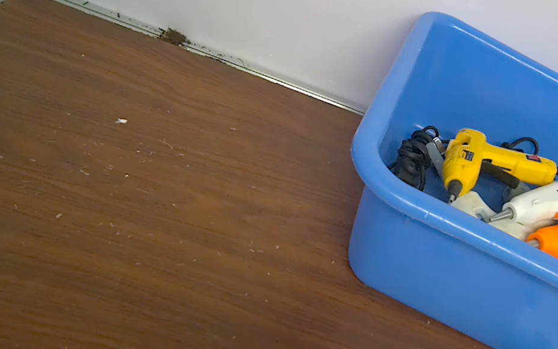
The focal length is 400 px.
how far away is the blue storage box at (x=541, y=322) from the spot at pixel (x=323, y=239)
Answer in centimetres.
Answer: 18.3 centimetres
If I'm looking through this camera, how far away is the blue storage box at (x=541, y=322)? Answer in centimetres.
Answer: 24.7 centimetres
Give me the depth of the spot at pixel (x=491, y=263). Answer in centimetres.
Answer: 23.1 centimetres
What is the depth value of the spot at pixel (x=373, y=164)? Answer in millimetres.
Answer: 233 millimetres
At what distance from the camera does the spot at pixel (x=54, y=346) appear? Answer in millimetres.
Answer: 270 millimetres
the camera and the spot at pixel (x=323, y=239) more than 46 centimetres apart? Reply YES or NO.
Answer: NO
